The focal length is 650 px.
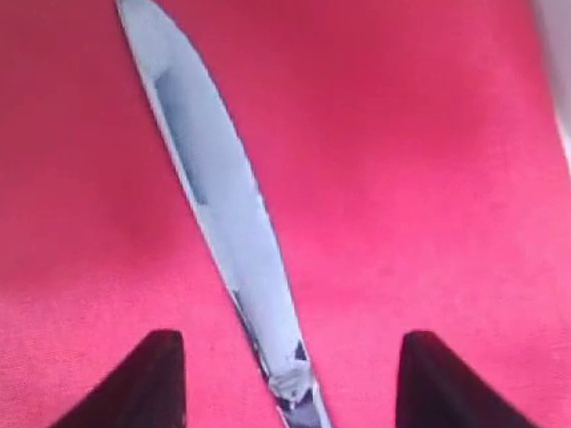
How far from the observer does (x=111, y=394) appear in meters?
0.092

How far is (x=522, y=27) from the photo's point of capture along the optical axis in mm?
169

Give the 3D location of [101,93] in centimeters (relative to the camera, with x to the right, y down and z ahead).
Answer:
(-4.2, -2.8, 15.1)

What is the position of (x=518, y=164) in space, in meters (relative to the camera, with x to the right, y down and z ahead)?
(0.059, -0.013, 0.166)

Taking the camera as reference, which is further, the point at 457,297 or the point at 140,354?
the point at 457,297

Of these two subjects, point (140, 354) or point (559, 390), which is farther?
point (559, 390)

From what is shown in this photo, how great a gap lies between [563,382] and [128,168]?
11.6cm

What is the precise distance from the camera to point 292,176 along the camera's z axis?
15.5cm

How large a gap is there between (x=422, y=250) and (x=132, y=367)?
0.084 metres

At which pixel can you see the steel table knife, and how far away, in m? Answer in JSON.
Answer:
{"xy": [213, 189], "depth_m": 0.151}

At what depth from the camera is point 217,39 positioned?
158 mm

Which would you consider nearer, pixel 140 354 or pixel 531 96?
pixel 140 354

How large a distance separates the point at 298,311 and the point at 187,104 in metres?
0.055

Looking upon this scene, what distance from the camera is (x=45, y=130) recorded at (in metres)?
0.147

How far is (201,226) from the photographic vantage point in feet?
0.490

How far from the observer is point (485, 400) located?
0.091 m

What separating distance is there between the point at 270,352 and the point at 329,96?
2.47 inches

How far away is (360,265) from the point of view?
6.16 inches
